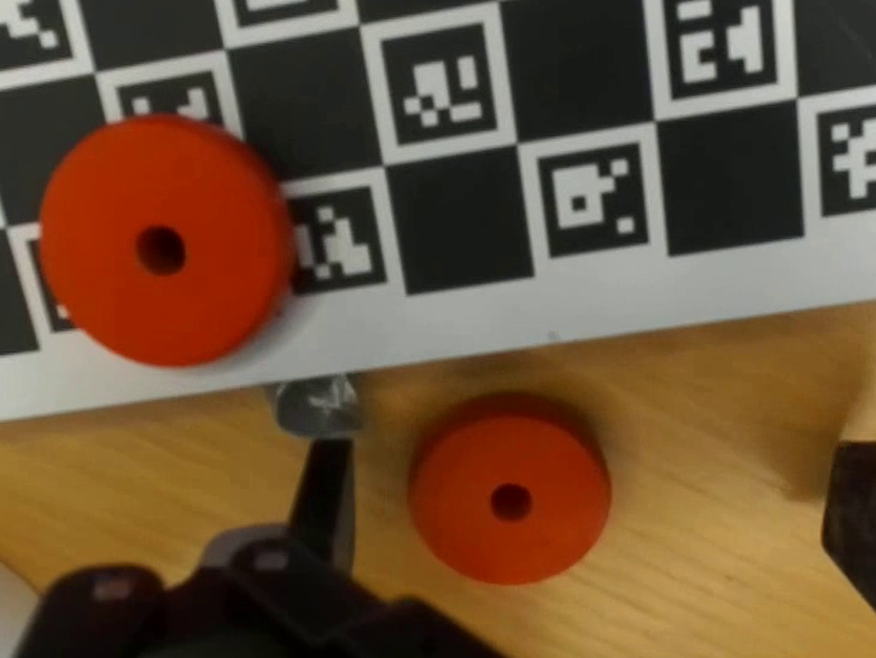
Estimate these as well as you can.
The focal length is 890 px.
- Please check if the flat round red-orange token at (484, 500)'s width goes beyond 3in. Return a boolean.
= false
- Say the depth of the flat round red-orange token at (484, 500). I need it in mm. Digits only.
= 160
